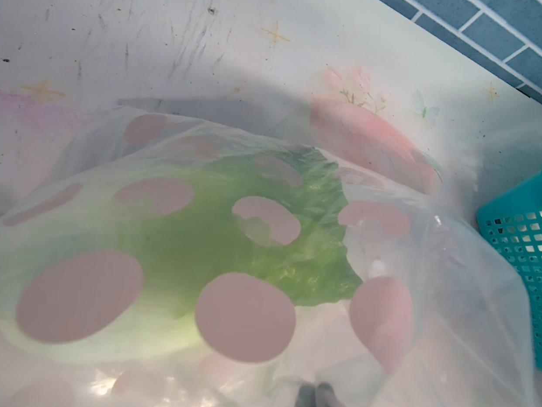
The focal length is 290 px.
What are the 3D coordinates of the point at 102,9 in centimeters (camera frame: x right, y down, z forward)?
(-12.6, -13.9, 25.8)

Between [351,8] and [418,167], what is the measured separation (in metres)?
0.185

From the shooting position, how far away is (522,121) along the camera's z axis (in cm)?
39.5

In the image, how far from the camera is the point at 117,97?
246 mm

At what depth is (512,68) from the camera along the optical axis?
1.303ft

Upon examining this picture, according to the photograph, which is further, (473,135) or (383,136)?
(473,135)

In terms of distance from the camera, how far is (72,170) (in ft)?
0.741

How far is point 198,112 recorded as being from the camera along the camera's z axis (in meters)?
0.260

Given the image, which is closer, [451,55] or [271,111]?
[271,111]

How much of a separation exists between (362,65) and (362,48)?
2.0cm

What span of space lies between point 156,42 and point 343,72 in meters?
0.177

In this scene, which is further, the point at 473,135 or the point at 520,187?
the point at 473,135

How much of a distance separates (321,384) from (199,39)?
27.5 cm

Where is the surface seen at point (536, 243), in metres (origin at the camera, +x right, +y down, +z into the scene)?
(0.260, 0.036, 0.249)

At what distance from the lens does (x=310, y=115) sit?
0.951ft

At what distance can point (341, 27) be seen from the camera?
324 millimetres

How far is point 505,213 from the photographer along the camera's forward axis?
0.277 m
